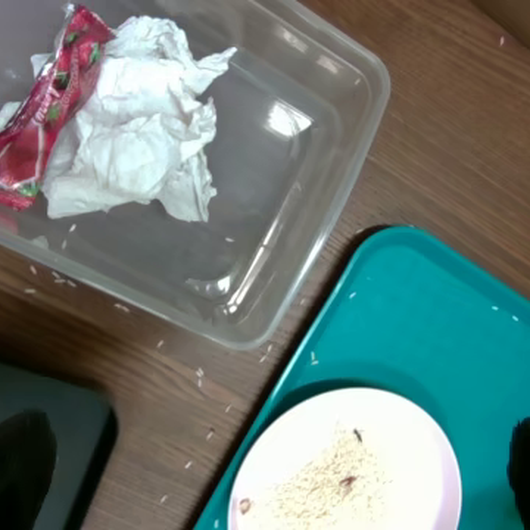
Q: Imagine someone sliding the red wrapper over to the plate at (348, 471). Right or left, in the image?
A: right
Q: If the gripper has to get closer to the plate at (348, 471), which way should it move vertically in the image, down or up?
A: down
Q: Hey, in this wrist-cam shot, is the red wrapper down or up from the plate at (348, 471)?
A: up
